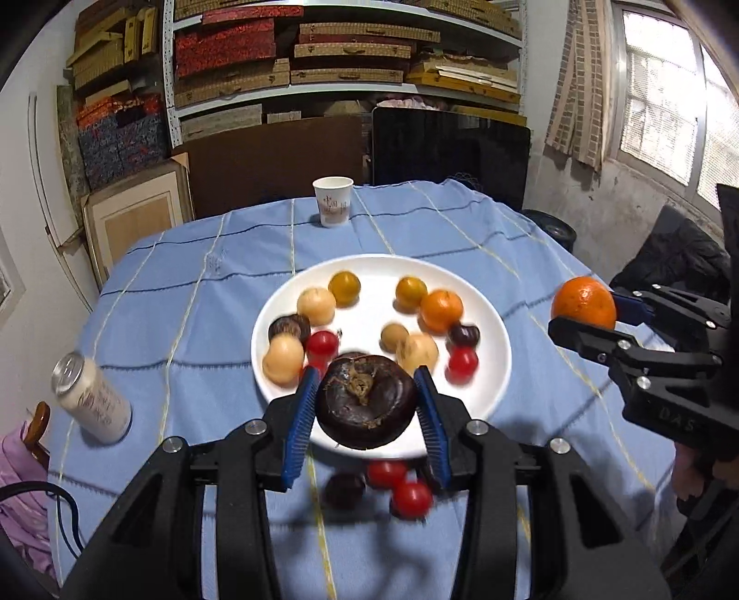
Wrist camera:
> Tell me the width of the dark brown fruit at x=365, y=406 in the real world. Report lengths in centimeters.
~3.8 cm
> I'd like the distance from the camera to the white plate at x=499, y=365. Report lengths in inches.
~9.7 in
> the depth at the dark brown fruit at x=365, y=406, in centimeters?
~9.8 cm
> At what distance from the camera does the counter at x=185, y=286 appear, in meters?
~0.376 m
